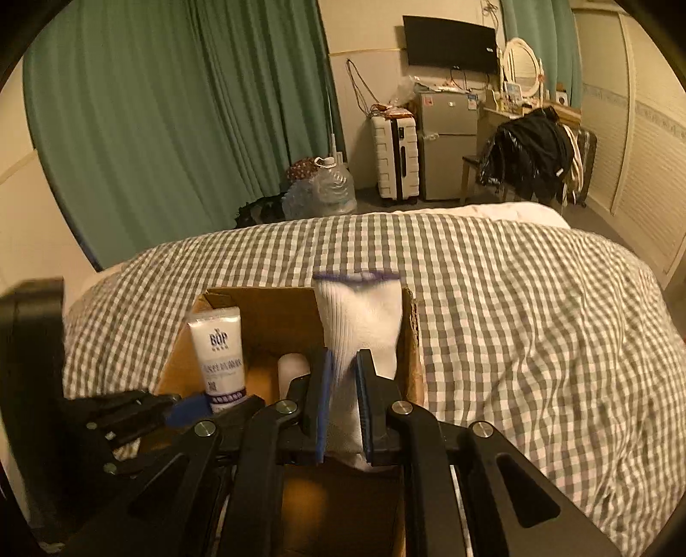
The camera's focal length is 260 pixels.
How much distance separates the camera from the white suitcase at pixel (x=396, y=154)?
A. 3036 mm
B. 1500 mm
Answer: B.
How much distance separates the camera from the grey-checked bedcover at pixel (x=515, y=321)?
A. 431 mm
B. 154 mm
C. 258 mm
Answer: C.
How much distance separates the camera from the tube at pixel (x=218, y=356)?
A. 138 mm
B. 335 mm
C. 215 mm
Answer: A.
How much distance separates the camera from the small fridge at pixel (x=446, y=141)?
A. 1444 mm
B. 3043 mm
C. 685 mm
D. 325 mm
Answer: A.
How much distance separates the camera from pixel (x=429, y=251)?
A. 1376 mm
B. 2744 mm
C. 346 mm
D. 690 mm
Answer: C.
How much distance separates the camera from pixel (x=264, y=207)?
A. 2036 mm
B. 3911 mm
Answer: A.
